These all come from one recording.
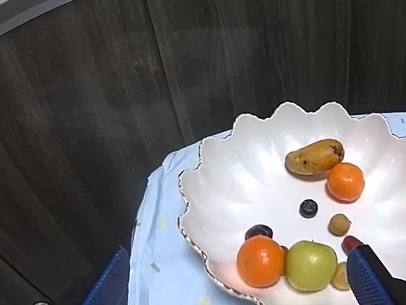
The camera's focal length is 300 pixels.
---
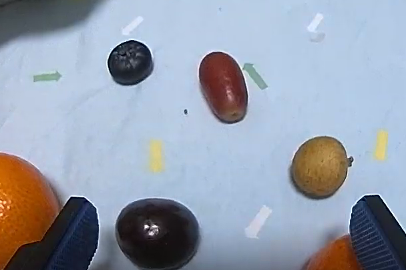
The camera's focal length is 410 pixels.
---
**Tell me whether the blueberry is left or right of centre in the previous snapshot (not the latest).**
right

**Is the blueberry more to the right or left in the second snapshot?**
left

